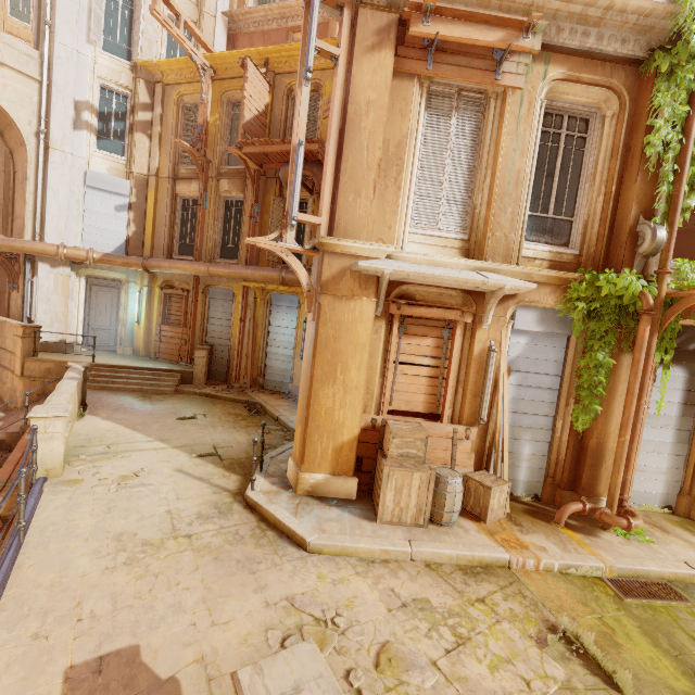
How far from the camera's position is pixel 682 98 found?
5.89 meters

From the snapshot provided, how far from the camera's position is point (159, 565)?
14.5ft

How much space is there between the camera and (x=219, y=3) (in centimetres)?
1580

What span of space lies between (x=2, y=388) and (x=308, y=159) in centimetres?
1485

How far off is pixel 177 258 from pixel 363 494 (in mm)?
13633

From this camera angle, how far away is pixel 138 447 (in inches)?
306

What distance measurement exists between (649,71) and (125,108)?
1804 cm

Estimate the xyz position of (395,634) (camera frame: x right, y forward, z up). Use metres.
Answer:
(0.53, 3.83, -3.17)

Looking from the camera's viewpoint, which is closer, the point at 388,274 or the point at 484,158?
the point at 388,274

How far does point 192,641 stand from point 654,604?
593 cm

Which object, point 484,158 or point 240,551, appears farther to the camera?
point 484,158

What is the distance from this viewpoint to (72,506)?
541 cm

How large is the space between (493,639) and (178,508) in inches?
188

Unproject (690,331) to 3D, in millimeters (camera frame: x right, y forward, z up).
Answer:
(6828, 6926, 314)

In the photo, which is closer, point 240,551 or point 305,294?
point 240,551

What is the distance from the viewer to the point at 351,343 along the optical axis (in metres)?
6.14

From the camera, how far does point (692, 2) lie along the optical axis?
5520 mm

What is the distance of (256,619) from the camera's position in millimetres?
3816

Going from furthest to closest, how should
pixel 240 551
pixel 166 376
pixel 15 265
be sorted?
pixel 15 265 > pixel 166 376 > pixel 240 551

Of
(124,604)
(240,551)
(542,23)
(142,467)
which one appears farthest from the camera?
(142,467)

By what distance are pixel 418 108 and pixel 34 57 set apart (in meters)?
16.0

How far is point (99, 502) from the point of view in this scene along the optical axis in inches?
220

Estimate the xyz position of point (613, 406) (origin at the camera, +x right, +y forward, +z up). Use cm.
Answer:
(502, 657, -112)
